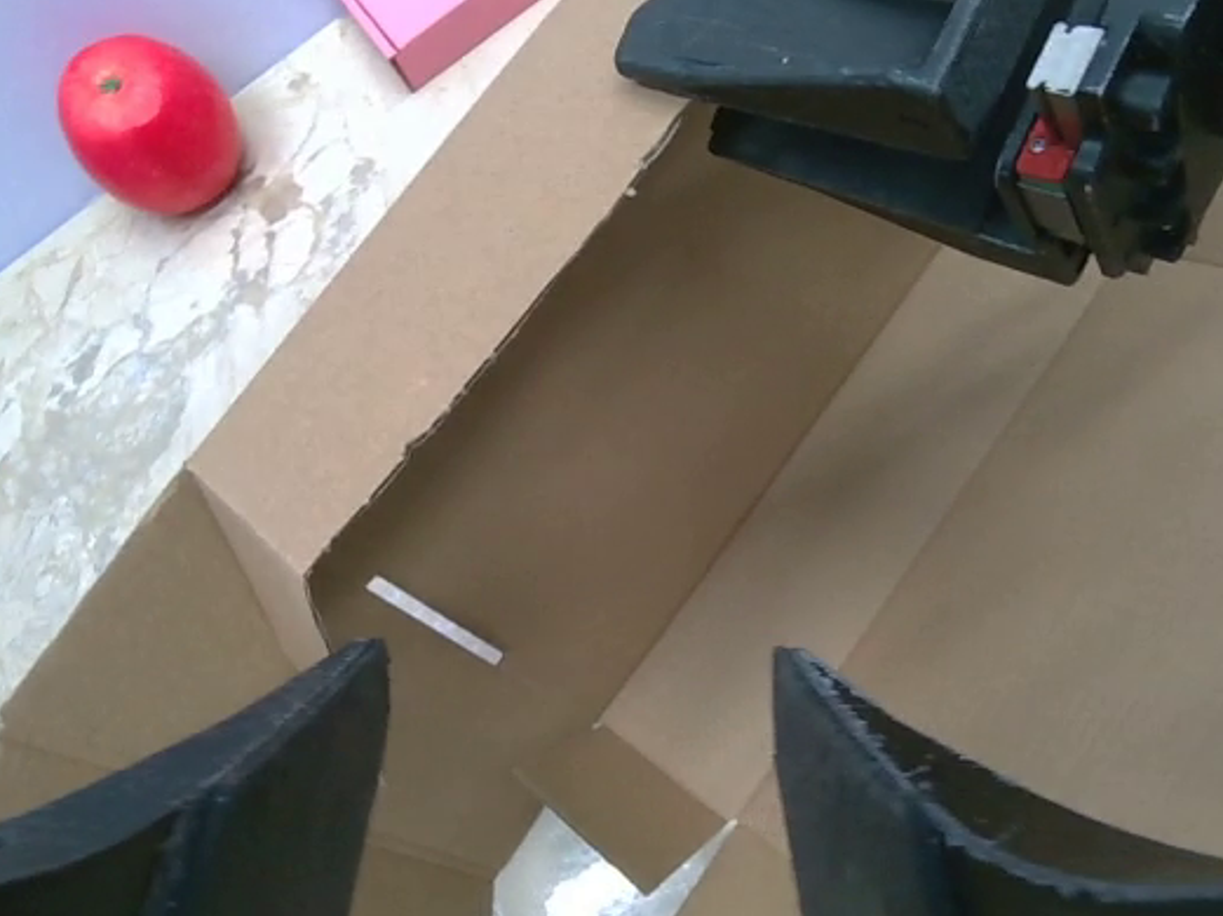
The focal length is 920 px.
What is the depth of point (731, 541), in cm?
33.6
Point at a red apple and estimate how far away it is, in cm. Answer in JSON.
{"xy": [146, 118], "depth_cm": 40.8}
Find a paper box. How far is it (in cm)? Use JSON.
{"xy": [428, 3], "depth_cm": 43.5}
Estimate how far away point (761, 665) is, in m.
0.320
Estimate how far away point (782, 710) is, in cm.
13.5
